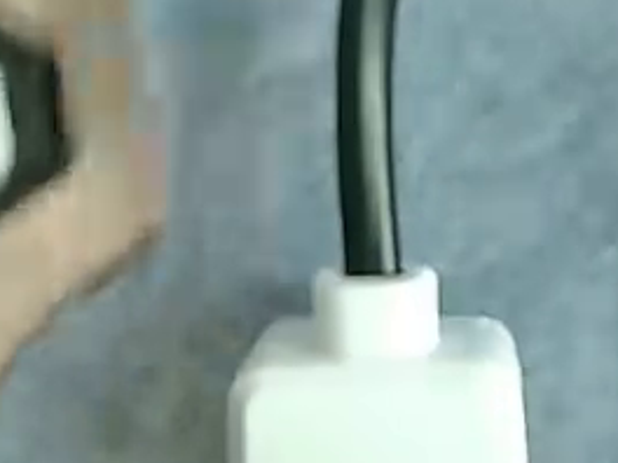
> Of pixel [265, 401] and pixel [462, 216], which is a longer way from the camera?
Of pixel [265, 401] and pixel [462, 216], the one sitting further away is pixel [462, 216].
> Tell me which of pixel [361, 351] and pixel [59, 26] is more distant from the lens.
For pixel [361, 351] versus pixel [59, 26], the deeper object is pixel [59, 26].
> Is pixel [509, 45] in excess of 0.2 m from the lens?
no
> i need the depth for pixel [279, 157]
Seen from the camera, pixel [279, 157] lies at a depth of 0.132 m.
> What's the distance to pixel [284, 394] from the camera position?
The scene depth at pixel [284, 394] is 0.107 m.
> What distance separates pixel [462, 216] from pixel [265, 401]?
The direct distance between pixel [462, 216] and pixel [265, 401] works out to 0.040 m.
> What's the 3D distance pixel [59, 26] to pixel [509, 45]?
The actual distance between pixel [59, 26] and pixel [509, 45] is close to 0.051 m.
